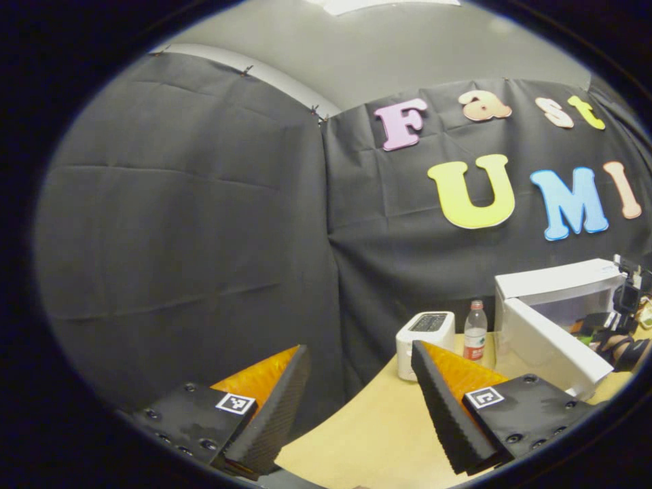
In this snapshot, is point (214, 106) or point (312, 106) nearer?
point (214, 106)

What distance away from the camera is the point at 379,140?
100.0 cm

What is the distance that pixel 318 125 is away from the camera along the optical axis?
1.206 meters

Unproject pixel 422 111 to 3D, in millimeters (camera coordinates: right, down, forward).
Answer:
(482, -820, 867)

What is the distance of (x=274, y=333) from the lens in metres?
0.682

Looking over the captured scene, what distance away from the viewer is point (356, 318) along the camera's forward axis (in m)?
0.977

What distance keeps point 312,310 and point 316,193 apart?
2.003ft

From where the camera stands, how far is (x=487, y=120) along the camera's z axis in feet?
2.122

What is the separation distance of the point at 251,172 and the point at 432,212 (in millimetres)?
739

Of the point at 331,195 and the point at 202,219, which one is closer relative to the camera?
the point at 202,219

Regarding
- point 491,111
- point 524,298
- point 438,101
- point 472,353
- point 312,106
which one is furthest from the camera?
point 312,106

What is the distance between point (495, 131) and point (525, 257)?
660 mm

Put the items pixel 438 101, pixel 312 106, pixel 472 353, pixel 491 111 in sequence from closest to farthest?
pixel 472 353 < pixel 491 111 < pixel 438 101 < pixel 312 106

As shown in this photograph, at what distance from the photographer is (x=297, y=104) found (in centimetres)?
107.6

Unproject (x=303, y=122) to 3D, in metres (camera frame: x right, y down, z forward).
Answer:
(-0.156, -0.807, 1.086)

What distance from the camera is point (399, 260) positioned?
85.9 centimetres

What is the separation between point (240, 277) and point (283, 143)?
2.356 feet

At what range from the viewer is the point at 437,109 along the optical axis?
0.811m

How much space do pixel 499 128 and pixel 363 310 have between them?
3.890 ft

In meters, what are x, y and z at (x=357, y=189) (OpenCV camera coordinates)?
(0.149, -0.309, 1.023)

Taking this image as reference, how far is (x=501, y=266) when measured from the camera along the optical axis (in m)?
0.613

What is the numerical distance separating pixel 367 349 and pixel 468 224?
81.0cm
